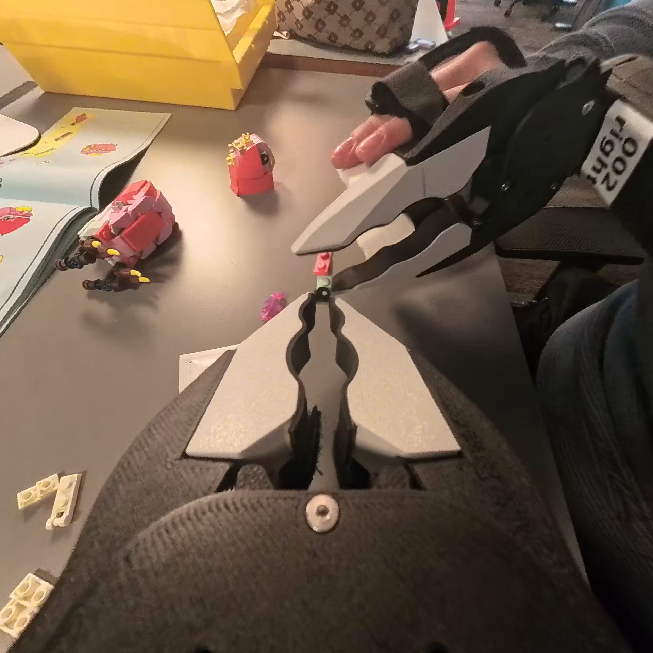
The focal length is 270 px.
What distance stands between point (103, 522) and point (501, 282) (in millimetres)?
265

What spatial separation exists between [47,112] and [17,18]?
0.08m

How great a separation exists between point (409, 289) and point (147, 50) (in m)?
0.40

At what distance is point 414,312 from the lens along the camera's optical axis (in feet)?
0.68

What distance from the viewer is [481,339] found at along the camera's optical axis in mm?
197

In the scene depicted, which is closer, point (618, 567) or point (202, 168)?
point (618, 567)

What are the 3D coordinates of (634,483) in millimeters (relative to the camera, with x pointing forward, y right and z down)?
(173, 194, 99)

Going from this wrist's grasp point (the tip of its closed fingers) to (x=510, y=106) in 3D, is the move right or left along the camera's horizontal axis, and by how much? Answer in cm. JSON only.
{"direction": "right", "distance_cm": 7.9}

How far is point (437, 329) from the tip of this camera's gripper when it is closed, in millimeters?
96

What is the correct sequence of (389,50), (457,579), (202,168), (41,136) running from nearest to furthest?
(457,579) < (202,168) < (41,136) < (389,50)

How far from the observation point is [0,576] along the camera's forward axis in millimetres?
124

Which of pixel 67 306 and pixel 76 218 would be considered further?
pixel 76 218

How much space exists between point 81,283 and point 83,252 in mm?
42

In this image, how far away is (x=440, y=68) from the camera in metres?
0.15

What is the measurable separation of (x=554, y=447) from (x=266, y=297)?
0.864ft

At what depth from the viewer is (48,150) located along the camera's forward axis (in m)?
0.30

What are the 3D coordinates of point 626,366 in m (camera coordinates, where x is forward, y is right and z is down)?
(0.190, 0.208, 0.028)

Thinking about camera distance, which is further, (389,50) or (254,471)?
(389,50)

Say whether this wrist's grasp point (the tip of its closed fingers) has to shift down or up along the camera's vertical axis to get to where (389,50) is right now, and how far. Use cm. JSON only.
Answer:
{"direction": "up", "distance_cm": 43.3}

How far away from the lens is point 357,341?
10.1cm

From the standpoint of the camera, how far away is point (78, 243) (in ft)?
0.76

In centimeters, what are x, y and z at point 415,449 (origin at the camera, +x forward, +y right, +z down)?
(6.5, 2.1, 2.9)

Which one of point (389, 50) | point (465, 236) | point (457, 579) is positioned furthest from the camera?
point (389, 50)

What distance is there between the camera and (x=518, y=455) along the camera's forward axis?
159mm

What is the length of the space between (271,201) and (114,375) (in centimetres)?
19.7

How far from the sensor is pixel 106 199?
10.25 inches

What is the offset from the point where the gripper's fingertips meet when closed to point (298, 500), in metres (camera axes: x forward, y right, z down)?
(-0.100, -0.006, 0.048)
